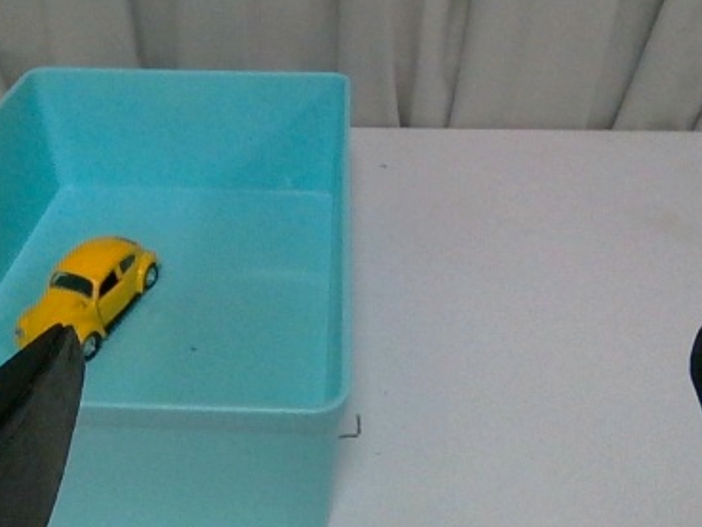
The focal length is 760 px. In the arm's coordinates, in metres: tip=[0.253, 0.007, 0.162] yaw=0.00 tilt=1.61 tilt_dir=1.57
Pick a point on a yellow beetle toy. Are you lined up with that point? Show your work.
Yellow beetle toy: pixel (92, 288)
Where the gripper would land if it went straight down: below the picture
Offset right in the picture ≈ -0.124 m
Offset up in the picture ≈ 0.268 m
Picture right, in the arm's axes = (cos(yaw), sin(yaw)) = (cos(0.00), sin(0.00)) = (1.000, 0.000)
Picture up, in the arm's axes = (-sin(yaw), cos(yaw)) = (0.000, 1.000)
Move = offset right × picture right + offset up × picture up = -0.124 × (1.000, 0.000) + 0.268 × (0.000, 1.000) = (-0.124, 0.268) m
Target = tip + move = (0.253, 0.007) + (-0.124, 0.268) = (0.129, 0.275) m
Distance to move = √((-0.124)² + 0.268²) = 0.295 m
Lined up (within 0.02 m)? 0.295 ≥ 0.02, so no
